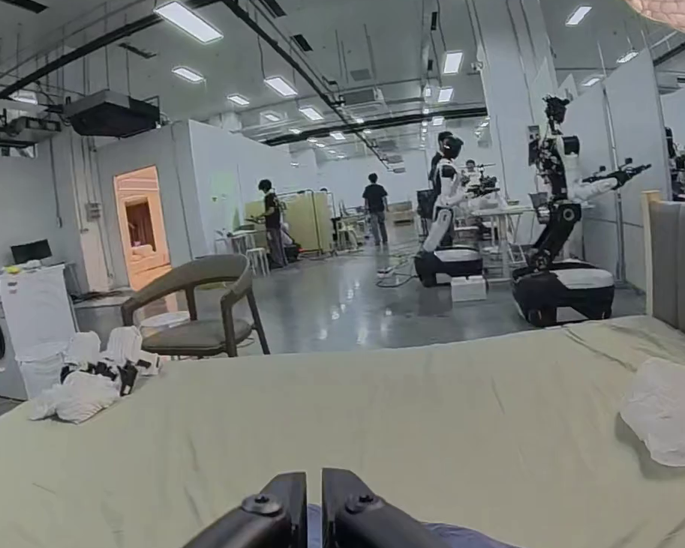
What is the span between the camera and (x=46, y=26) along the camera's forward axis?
5.567 metres

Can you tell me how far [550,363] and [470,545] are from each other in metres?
0.631

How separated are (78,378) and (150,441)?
40.7cm

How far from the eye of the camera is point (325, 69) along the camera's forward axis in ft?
26.874

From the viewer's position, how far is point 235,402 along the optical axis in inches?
38.58

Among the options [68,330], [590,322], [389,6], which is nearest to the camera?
[590,322]

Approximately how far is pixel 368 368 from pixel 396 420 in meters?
0.316

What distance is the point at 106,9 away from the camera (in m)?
5.550

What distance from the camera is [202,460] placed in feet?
2.368

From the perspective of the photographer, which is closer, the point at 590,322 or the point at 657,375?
the point at 657,375

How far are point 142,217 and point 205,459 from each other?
7.840 m

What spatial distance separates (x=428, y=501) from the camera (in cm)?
55.3

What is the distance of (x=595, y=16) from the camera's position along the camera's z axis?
260.10 inches

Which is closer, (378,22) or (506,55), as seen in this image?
(506,55)

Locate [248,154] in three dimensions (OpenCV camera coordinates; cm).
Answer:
(-184.3, -239.8, 813.2)

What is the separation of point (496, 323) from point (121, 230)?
23.231 ft

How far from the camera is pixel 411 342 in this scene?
288.2cm

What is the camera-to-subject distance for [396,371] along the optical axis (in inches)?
42.03

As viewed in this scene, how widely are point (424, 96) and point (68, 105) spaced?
6612 millimetres

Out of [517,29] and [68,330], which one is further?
[517,29]

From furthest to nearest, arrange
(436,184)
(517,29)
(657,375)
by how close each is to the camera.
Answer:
(517,29), (436,184), (657,375)

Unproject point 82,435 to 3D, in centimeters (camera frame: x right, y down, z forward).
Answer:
(-62.0, 38.5, 84.4)

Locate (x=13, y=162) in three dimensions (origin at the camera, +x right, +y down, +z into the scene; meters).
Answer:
(-6.201, -2.206, 6.343)
